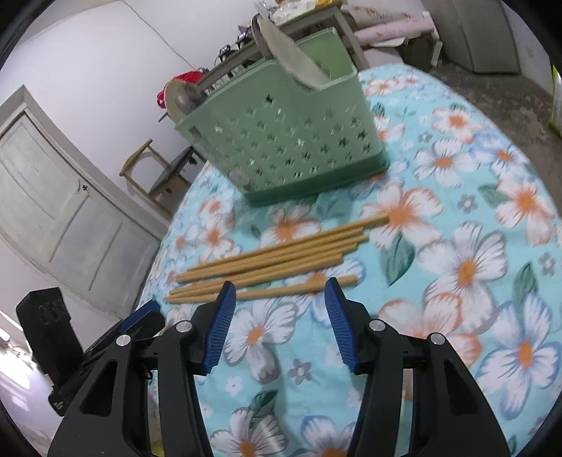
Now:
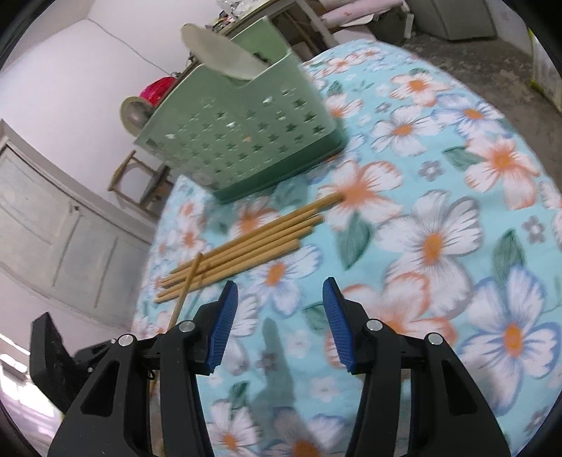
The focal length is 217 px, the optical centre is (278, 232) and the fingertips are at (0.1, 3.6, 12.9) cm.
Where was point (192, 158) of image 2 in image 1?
[235, 155]
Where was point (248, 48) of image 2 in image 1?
[311, 56]
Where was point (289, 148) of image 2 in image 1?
[336, 162]
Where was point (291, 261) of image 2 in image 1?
[333, 273]
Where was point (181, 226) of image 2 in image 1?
[205, 223]
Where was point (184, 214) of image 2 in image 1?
[209, 211]
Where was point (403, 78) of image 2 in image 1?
[444, 112]
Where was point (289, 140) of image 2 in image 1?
[339, 153]
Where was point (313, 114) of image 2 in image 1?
[366, 133]
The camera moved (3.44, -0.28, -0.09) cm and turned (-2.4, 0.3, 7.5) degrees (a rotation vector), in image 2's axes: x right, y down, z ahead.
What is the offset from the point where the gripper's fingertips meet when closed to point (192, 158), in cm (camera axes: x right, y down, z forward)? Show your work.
Match in image 1: (235, 155)
Lens distortion: too large to triangulate
Depth ≈ 20.1 cm
Right of the camera ≈ -8.8 cm
Down from the camera ≈ -7.6 cm
Offset = (right, down, depth) - fingertips = (-8.8, -7.6, 20.1) - (0.1, 3.6, 12.9) = (-8.9, -11.2, 7.2) cm
If I closed now, would that point be between the fingertips? no
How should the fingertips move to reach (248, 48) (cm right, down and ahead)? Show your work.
Match in image 1: (311, 56)
Lens distortion: too large to triangulate
Depth ≈ 14.6 cm
Right of the camera ≈ -2.8 cm
Down from the camera ≈ -17.1 cm
Offset = (right, down, depth) - fingertips = (-2.8, -17.1, 14.6) - (0.1, 3.6, 12.9) = (-2.9, -20.7, 1.7) cm
If I closed now, would that point be between the fingertips? no
